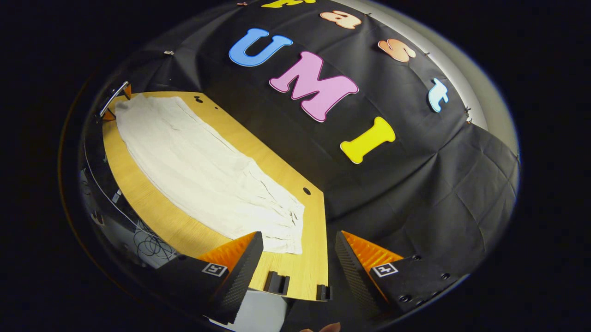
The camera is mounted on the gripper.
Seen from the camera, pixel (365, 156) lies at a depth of 72.7 centimeters.
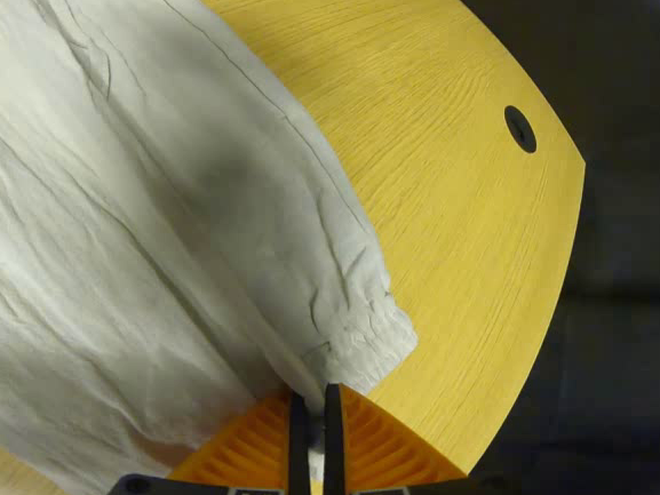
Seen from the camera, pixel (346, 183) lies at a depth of 15.9 centimeters.
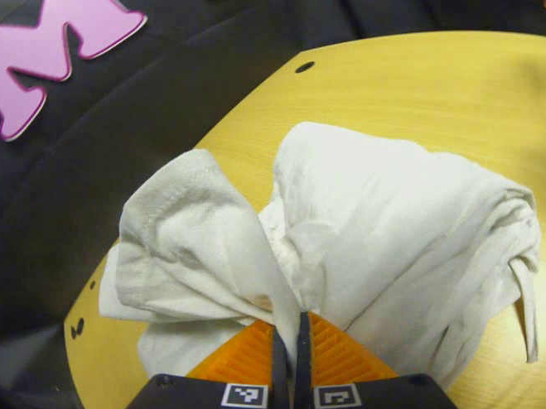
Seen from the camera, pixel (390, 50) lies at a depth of 41.6 centimeters.
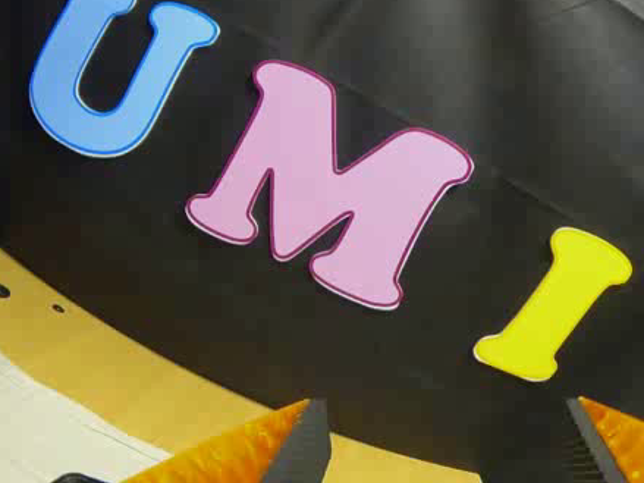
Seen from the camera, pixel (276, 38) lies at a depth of 64.7 centimeters.
